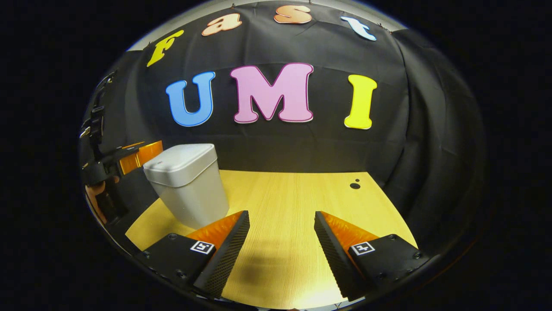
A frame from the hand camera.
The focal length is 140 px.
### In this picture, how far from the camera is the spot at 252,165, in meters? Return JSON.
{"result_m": 0.744}

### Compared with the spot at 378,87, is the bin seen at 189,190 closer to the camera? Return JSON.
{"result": true}

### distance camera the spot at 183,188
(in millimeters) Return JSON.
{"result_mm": 277}

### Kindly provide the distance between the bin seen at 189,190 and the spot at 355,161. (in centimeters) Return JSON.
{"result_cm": 76.3}

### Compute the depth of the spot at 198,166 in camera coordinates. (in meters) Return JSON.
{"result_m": 0.318}

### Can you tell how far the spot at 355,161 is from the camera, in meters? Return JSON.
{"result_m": 0.681}

